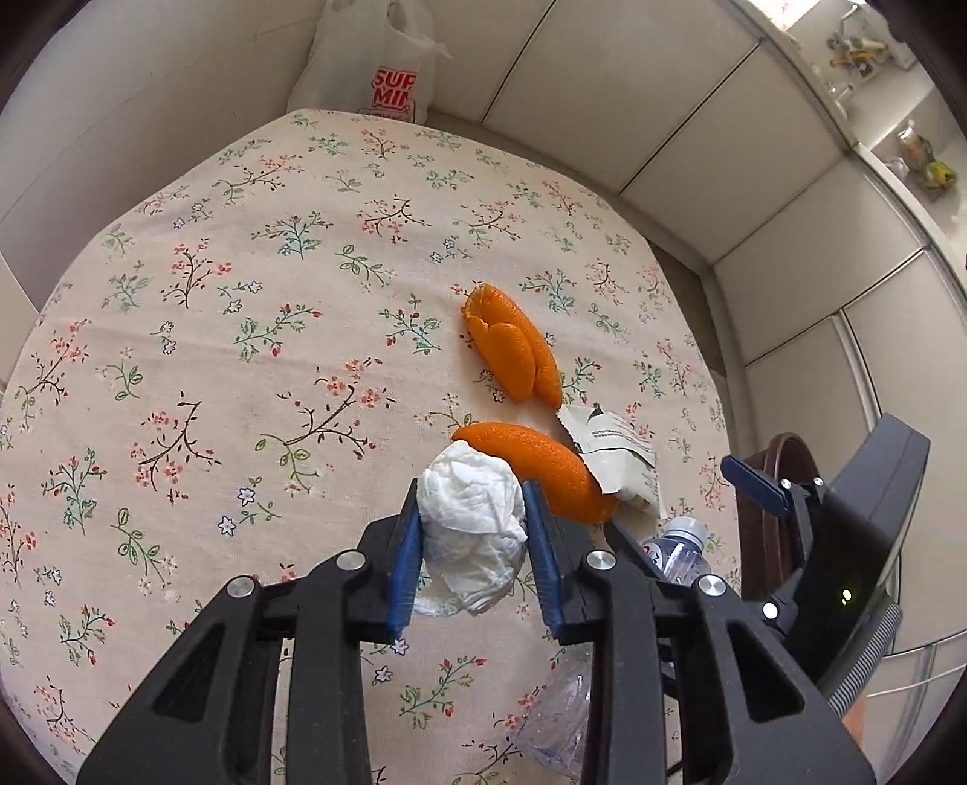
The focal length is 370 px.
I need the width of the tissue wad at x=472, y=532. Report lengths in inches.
approx. 1.1 inches
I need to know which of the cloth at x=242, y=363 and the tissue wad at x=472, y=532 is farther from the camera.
the cloth
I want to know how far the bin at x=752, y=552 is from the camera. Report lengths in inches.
approx. 11.1 inches
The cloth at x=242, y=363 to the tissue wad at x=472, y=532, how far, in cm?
approx. 16.0 centimeters
